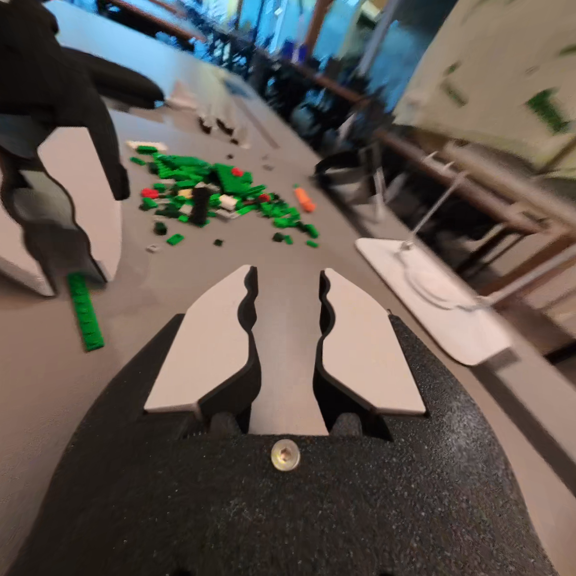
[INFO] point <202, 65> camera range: 46.0 in
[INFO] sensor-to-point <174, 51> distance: 43.8 in
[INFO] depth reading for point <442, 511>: 1.7 in
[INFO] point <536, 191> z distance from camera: 9.4 in
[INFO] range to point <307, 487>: 1.8 in
